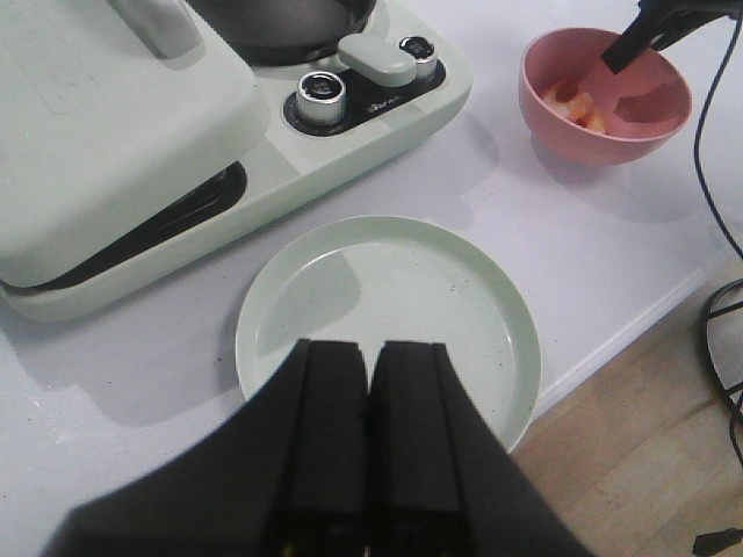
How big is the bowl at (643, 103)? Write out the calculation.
True span ≈ 13.4 cm
Opposite edges: (519, 96), (690, 96)
Apparent span = 690 - 519 = 171 px
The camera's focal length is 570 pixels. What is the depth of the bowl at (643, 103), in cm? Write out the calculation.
Depth = focal length · true span / apparent span = 570 · 13.4 / 171 = 44.7 cm
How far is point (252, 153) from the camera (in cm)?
37.0
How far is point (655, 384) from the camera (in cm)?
122.8
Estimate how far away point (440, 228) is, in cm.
39.4
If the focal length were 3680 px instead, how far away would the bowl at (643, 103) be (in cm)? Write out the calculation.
Depth = focal length · true span / apparent span = 3680 · 13.4 / 171 = 288.4 cm
